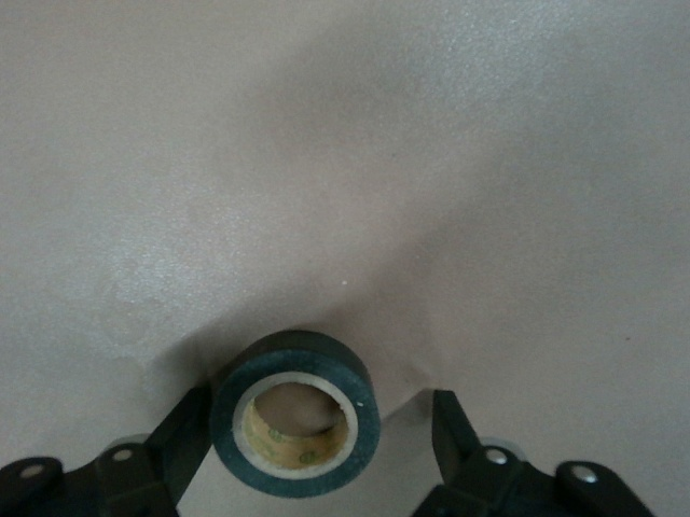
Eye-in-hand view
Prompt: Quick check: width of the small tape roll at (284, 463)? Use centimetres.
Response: Roughly 5.1 cm.

